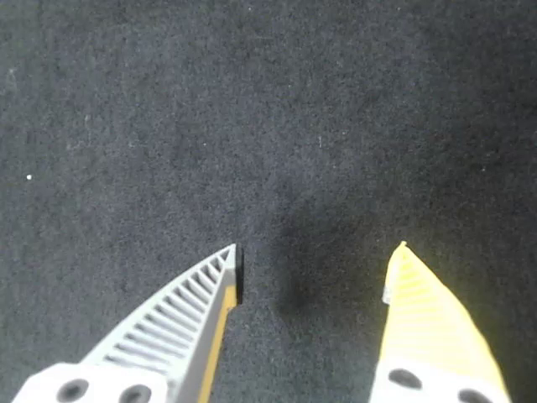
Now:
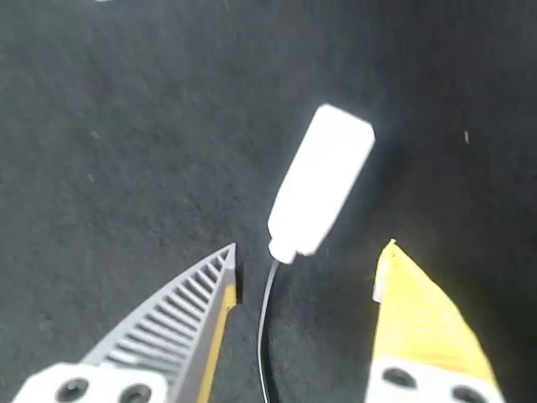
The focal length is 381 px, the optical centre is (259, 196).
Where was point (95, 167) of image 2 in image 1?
[255, 0]
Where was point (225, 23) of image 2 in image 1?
out of view
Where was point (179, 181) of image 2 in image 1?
[340, 40]
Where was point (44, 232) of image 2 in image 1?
[174, 49]
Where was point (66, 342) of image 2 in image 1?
[150, 172]
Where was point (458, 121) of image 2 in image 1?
out of view
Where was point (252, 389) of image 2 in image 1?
[338, 291]
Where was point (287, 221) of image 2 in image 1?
moved
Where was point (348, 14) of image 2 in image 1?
out of view
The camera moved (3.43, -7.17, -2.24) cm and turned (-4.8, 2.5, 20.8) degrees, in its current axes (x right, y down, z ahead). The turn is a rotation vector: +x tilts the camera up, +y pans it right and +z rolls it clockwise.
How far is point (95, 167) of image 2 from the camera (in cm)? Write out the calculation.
Match in image 1: (255, 0)
Lens distortion: small
With the camera's turn undone = (255, 0) rotated by (4.8, -2.5, -20.8) degrees = (159, -25)
Parallax in y = -25 - 167 = -192 px
Pixels from centre = -25 - 196 = -221 px
Depth = (focal length * move down - pixels from centre * move ahead) / parallax = (381 * (-7.17) - (-221) * (-2.24)) / (-192) = (-2731.77 - 495.04) / (-192) = -3226.81 / (-192) = 16.8 cm
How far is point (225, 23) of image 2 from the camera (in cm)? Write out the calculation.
Match in image 1: out of view, so can't triangulate
Depth by eye ≈ 16.0 cm
